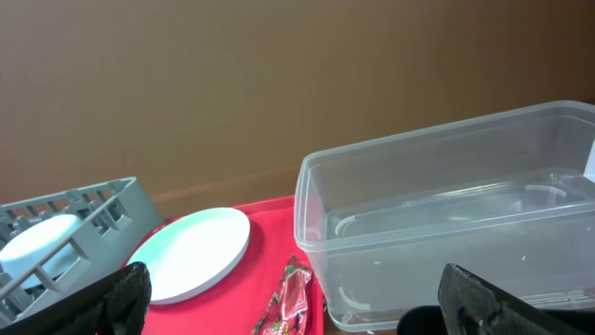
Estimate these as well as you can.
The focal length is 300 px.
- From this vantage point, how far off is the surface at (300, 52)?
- Estimated at 54.5 cm.
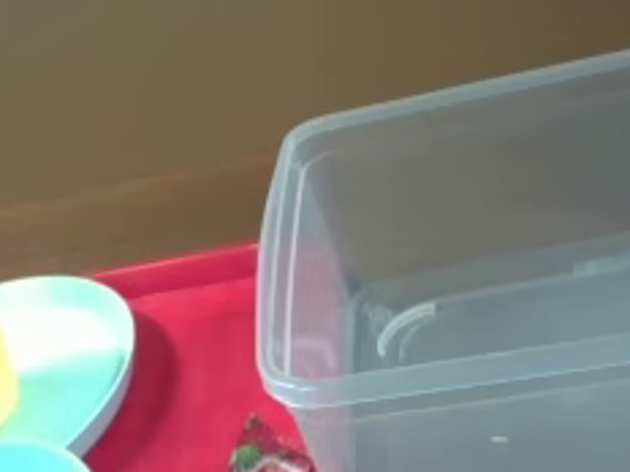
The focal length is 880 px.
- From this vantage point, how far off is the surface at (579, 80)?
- Estimated at 36.9 cm.
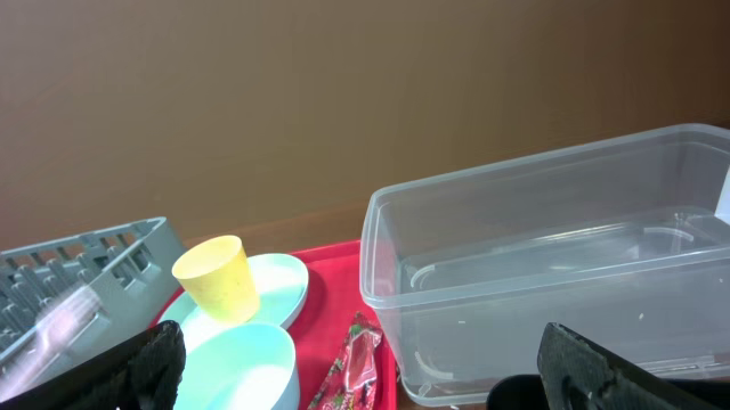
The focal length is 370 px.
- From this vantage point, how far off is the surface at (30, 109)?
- Estimated at 61.5 cm.
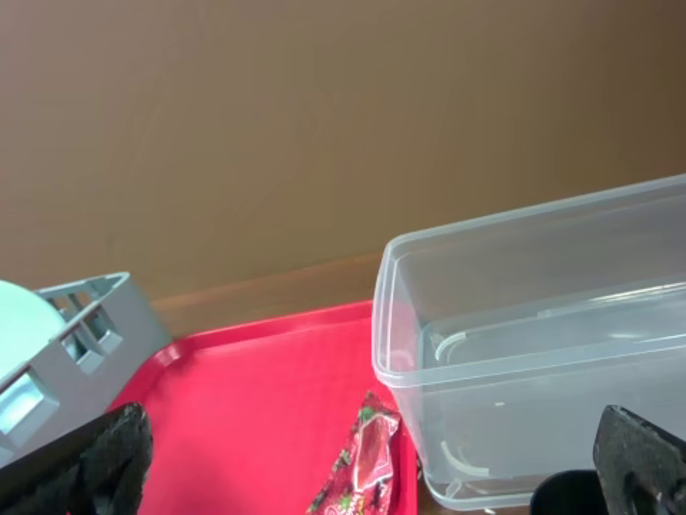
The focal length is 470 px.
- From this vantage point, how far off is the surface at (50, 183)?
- Estimated at 66.1 cm.
